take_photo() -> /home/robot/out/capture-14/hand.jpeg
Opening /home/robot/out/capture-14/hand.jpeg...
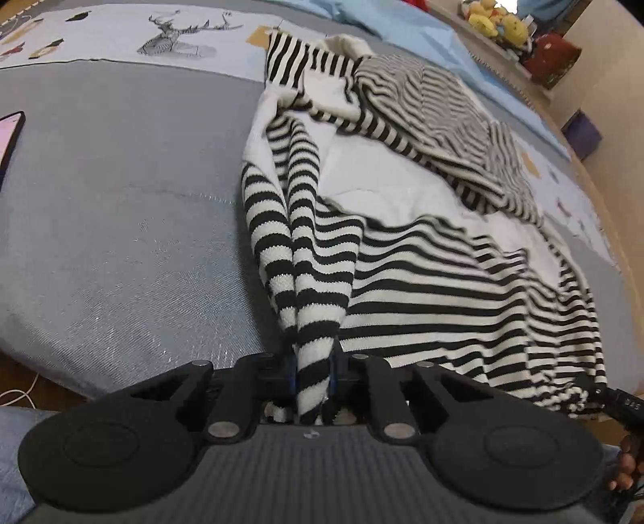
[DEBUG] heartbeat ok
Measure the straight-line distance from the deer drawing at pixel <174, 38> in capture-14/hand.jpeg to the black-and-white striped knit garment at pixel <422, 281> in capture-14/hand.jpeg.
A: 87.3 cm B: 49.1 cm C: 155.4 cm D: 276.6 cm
B
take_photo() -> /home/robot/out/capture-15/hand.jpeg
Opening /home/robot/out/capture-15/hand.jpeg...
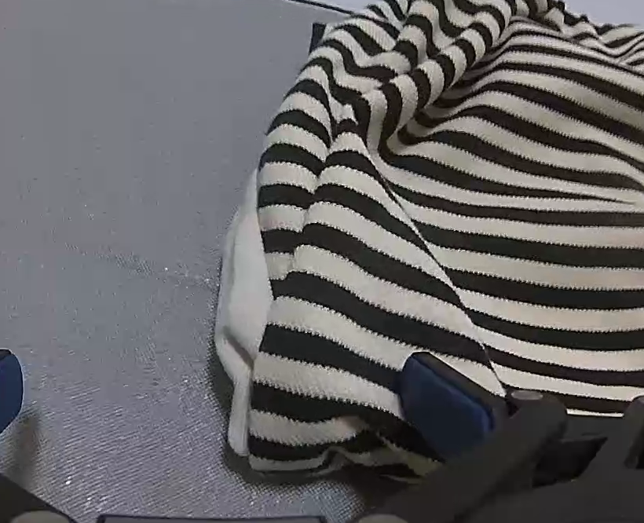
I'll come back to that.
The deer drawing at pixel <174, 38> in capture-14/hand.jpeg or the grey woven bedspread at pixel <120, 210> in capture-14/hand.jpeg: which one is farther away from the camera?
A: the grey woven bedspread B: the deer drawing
B
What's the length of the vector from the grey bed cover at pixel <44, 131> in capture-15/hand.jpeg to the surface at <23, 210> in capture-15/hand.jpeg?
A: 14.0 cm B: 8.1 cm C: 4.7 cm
C
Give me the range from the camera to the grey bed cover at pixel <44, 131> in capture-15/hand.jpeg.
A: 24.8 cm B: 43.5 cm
A
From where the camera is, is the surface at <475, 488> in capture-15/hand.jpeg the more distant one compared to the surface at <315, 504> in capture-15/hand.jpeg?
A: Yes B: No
B
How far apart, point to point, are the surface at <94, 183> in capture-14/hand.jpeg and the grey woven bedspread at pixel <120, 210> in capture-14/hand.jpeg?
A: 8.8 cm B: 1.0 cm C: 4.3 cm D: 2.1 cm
C
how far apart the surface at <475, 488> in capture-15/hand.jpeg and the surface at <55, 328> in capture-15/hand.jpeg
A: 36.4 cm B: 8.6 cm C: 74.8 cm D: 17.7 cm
D
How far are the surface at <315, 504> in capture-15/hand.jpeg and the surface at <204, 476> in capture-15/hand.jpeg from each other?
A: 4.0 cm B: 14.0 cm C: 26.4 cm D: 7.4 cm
A
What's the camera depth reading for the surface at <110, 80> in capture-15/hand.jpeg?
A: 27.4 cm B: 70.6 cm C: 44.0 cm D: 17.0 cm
A
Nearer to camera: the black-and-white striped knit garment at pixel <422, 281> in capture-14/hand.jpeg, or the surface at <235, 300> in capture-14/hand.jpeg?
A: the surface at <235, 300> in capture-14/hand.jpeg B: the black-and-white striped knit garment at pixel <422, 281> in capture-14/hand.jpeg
A
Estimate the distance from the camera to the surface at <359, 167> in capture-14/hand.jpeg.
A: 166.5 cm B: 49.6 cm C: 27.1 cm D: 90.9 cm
C
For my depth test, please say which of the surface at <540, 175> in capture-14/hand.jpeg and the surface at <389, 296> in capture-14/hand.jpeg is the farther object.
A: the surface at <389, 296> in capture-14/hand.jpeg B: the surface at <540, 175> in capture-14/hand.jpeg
B
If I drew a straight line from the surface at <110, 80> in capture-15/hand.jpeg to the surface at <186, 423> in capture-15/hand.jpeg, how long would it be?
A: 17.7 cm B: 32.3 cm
A
